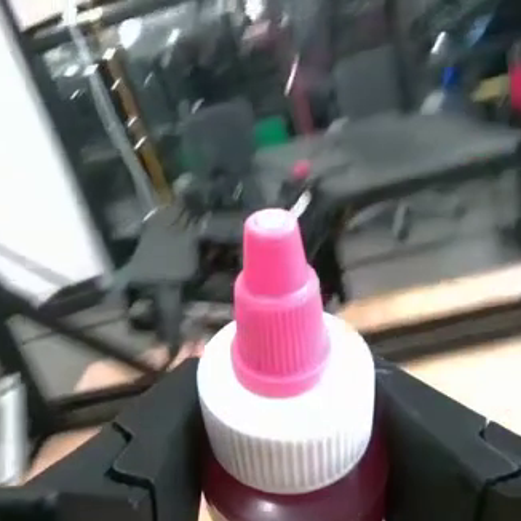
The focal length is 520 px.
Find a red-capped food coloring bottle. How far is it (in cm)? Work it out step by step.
Pixel: (296, 465)
Opposite edges: (200, 399), (375, 388)
Size in pixels = sqrt((375 - 200)**2 + (399 - 388)**2) = 175 px
Actual size ~ 2.6 cm
Depth = focal length * actual size / size in pixels = 520 * 2.6 / 175 = 7.7 cm
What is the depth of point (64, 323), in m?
0.722
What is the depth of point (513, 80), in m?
2.577
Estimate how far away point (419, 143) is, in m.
1.238
